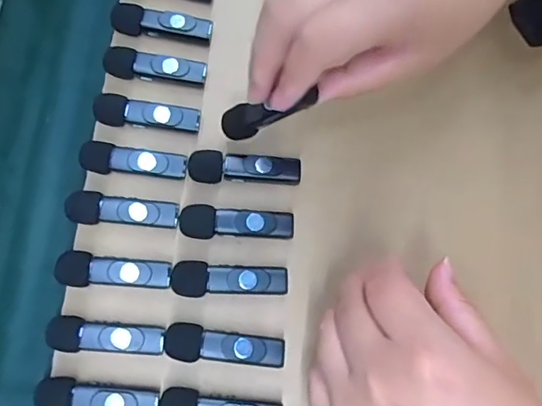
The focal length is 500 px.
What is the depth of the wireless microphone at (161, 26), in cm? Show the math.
Opposite edges: (110, 16), (212, 33)
Physical span across the view ≈ 6.7 cm
Apparent span = √((212 - 110)² + (33 - 16)²) = 103 px
Distance from the camera = focal length × physical span / apparent span = 500 × 6.7 / 103 = 32.5 cm
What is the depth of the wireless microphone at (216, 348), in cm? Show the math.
Opposite edges: (163, 340), (284, 351)
Physical span across the view ≈ 6.6 cm
Apparent span = √((284 - 163)² + (351 - 340)²) = 121 px
Distance from the camera = focal length × physical span / apparent span = 500 × 6.6 / 121 = 27.3 cm
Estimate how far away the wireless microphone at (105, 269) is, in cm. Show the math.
Opposite edges: (55, 266), (170, 277)
Physical span across the view ≈ 6.5 cm
Apparent span = √((170 - 55)² + (277 - 266)²) = 116 px
Distance from the camera = focal length × physical span / apparent span = 500 × 6.5 / 116 = 28.0 cm
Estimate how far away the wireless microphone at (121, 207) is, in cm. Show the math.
Opposite edges: (64, 206), (178, 216)
Physical span across the view ≈ 6.7 cm
Apparent span = √((178 - 64)² + (216 - 206)²) = 114 px
Distance from the camera = focal length × physical span / apparent span = 500 × 6.7 / 114 = 29.4 cm
